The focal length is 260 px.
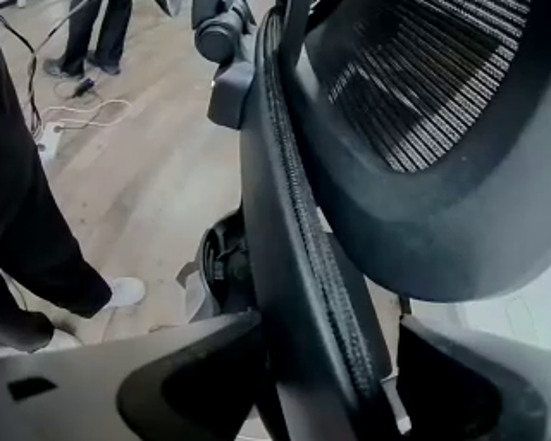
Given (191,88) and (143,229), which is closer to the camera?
(143,229)

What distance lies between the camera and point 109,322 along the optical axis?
2.866ft

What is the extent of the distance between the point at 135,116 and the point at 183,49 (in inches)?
41.09

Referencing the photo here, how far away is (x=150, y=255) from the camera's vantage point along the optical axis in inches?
41.18

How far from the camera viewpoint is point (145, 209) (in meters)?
1.145

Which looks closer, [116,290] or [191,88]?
[116,290]

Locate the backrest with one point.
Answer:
(305,269)

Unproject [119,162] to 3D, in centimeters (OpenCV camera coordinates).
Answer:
(-77.3, -26.2, 121.9)

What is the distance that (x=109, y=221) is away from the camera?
1.057 meters

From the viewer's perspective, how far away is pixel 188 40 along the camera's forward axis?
2.107 m

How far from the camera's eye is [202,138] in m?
1.502

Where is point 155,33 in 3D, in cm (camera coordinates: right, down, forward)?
(-116.6, -162.2, 199.0)

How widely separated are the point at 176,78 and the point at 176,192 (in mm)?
1038

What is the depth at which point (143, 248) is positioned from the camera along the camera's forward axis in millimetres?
1051

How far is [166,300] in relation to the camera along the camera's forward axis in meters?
0.979

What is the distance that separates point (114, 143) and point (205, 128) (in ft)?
1.754

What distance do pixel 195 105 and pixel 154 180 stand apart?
2.252 ft
